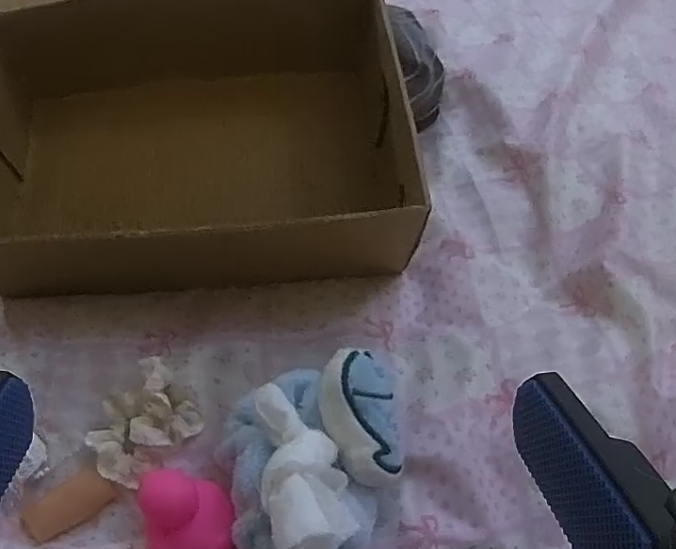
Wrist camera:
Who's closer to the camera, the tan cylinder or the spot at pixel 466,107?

the tan cylinder

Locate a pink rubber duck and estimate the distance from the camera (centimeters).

181,518, 24 cm

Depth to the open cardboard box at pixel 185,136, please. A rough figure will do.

approx. 41 cm

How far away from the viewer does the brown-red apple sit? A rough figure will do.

not in this picture

